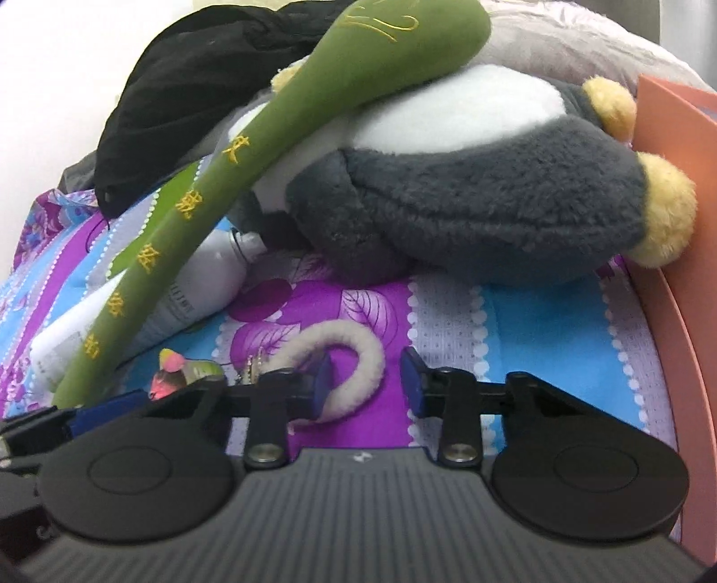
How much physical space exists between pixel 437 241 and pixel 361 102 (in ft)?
0.280

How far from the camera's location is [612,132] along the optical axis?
151 mm

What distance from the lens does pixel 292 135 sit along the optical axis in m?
0.159

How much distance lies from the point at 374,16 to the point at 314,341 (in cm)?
18.5

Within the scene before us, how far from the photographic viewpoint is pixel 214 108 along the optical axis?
0.361 meters

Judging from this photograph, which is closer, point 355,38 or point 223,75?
point 355,38

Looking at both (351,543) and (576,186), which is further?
(576,186)

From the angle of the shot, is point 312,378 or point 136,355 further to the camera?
point 136,355

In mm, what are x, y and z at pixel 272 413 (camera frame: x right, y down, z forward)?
(-22, 32, 72)

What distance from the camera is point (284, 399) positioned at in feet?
0.270

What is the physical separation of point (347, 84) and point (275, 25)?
0.359 meters

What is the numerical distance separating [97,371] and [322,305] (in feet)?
0.508

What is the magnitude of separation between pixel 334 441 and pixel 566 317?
0.136 m

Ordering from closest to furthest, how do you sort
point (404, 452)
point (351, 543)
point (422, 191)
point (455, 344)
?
point (351, 543) < point (404, 452) < point (422, 191) < point (455, 344)

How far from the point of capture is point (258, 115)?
159 millimetres

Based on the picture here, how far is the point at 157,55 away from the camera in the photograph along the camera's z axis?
354 millimetres

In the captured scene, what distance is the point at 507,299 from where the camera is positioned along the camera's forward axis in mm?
173

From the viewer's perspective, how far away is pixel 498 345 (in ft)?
0.527

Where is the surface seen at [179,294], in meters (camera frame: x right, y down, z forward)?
(-0.113, 0.011, 0.182)

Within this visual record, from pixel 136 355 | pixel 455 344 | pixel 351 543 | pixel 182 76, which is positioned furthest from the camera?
pixel 182 76

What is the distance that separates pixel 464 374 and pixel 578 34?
523 mm

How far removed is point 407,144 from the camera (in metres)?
0.147

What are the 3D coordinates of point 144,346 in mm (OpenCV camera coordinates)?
(-151, 48, 190)
